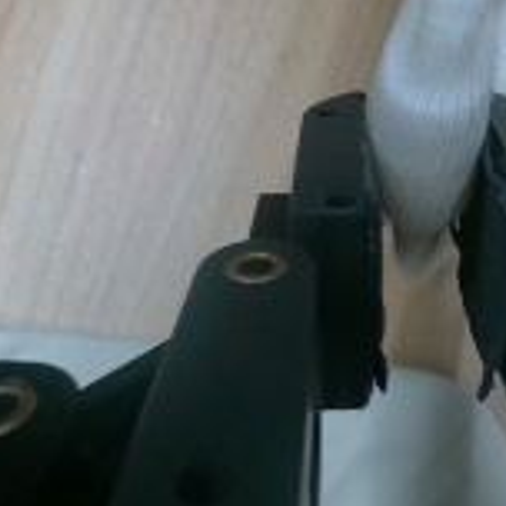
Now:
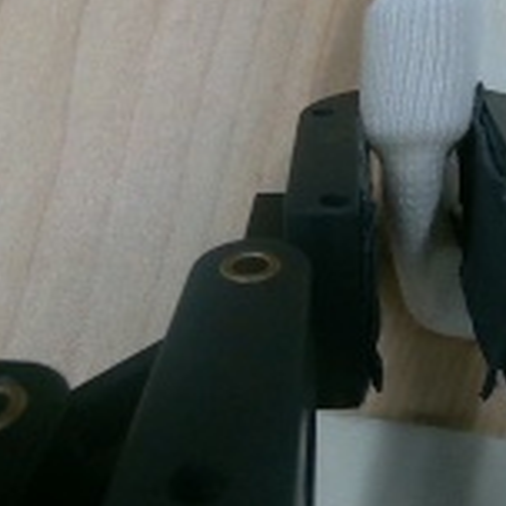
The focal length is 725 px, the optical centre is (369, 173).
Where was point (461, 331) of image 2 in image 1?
hidden
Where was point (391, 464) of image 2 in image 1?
hidden
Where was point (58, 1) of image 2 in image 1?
out of view
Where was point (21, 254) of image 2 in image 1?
out of view
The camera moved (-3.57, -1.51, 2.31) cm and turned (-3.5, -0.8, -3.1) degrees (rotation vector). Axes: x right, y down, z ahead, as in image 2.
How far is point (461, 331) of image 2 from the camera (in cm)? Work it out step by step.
In image 1: hidden, so can't triangulate
Depth by eye ≈ 9.8 cm
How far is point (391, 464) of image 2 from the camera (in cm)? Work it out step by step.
In image 1: hidden, so can't triangulate
Depth by eye ≈ 10.1 cm
